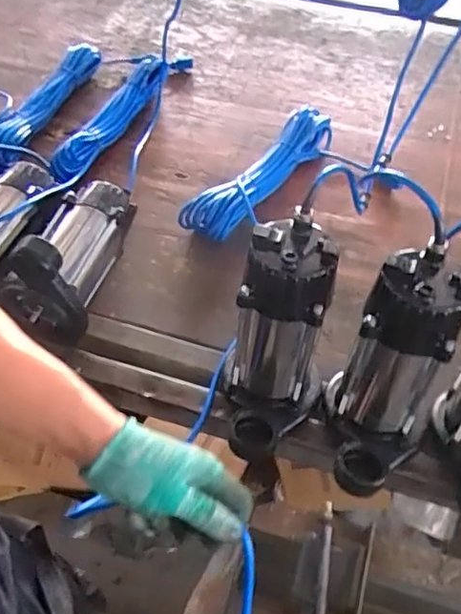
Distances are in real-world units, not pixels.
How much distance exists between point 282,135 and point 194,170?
0.160 metres

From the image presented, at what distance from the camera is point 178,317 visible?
0.817 metres

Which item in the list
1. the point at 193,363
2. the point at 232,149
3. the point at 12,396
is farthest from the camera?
the point at 232,149

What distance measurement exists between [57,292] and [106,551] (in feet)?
2.804

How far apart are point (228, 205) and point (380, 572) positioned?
52.4 centimetres

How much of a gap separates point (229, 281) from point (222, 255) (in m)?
0.050

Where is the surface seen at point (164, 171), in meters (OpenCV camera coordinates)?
(-0.111, -0.226, 1.004)

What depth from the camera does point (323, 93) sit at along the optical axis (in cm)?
115.8

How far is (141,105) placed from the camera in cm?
108.3

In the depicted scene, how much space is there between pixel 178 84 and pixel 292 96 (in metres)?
0.220

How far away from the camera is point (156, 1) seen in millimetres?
1337

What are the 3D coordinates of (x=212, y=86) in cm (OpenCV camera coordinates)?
(-3.6, -42.1, 116.0)

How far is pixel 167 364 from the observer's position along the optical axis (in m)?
0.766

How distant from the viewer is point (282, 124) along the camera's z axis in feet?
3.510

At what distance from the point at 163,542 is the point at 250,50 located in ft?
3.514

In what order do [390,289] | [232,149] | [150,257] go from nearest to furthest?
[390,289], [150,257], [232,149]

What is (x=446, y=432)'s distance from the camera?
2.287 feet

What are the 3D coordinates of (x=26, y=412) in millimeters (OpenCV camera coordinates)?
(-157, 81, 450)

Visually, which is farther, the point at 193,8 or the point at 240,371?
the point at 193,8

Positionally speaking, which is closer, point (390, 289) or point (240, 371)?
point (390, 289)

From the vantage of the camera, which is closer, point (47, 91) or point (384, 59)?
point (47, 91)

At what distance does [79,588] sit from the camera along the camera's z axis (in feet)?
2.353

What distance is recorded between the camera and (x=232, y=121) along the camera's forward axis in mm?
1095
